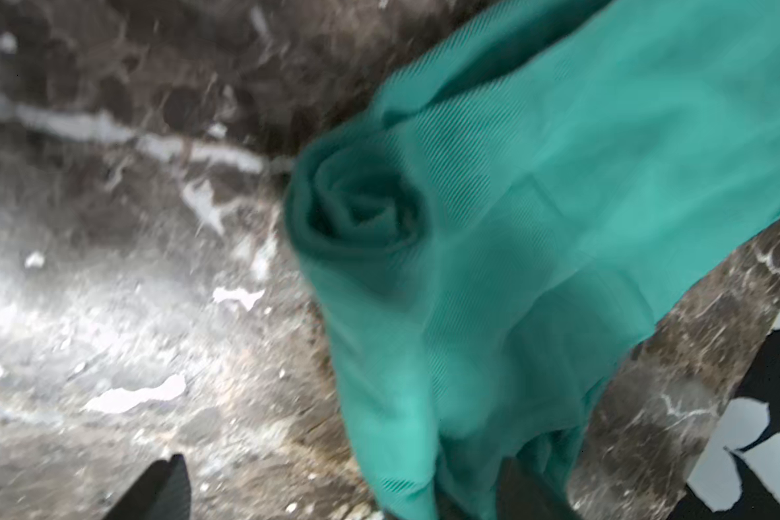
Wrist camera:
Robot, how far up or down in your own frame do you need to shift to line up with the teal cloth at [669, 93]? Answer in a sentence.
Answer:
Viewed through the wrist-mounted camera, the teal cloth is displaced vertically from the gripper's boresight by 4.8cm up.
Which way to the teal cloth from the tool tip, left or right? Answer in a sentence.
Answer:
With the gripper as reference, the teal cloth sits to the right.
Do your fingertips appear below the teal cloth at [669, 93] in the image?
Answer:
Yes.
